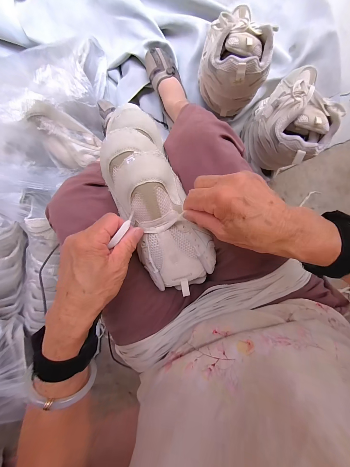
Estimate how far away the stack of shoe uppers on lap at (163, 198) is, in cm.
26.3
